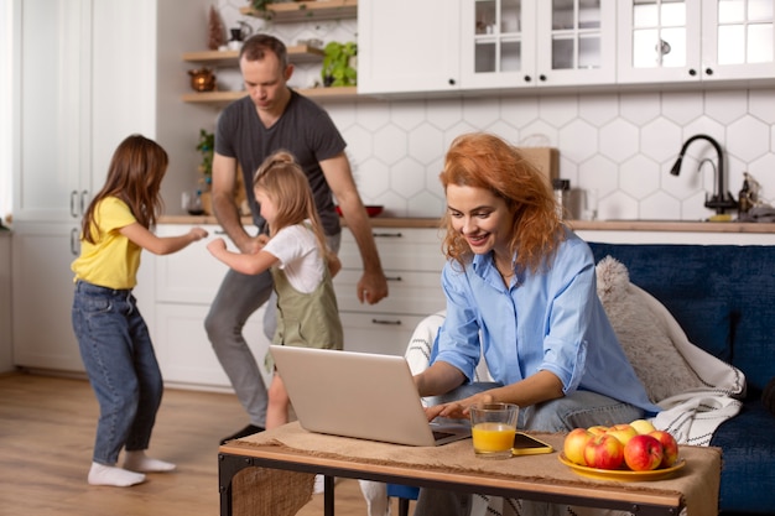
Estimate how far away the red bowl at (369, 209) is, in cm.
483.2
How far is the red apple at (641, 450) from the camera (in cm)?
158.2
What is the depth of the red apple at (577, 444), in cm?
164.6
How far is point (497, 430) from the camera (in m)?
1.714
